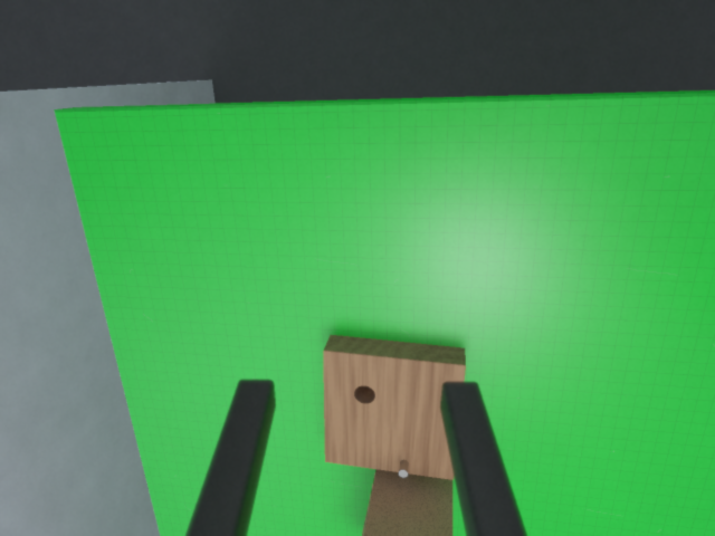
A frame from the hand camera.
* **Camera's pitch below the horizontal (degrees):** 66
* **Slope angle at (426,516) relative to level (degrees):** 90
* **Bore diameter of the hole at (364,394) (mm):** 18
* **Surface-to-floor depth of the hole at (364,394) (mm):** 21
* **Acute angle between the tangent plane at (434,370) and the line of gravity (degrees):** 90
